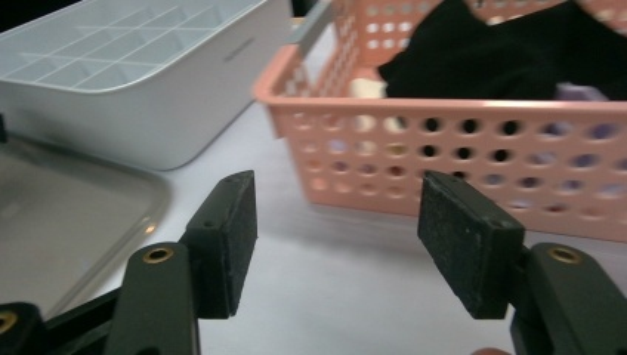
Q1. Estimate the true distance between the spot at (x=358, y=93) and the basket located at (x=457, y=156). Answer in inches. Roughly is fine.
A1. About 4 in

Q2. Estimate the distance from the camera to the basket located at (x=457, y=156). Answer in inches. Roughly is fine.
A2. About 6 in

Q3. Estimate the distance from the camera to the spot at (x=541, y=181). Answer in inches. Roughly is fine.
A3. About 6 in

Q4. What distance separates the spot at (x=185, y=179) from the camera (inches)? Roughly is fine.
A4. About 10 in

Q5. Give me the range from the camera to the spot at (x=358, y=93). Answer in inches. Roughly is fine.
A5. About 9 in

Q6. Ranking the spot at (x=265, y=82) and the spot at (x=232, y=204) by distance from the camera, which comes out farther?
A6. The spot at (x=265, y=82)

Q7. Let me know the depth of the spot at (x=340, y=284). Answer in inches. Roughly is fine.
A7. About 7 in

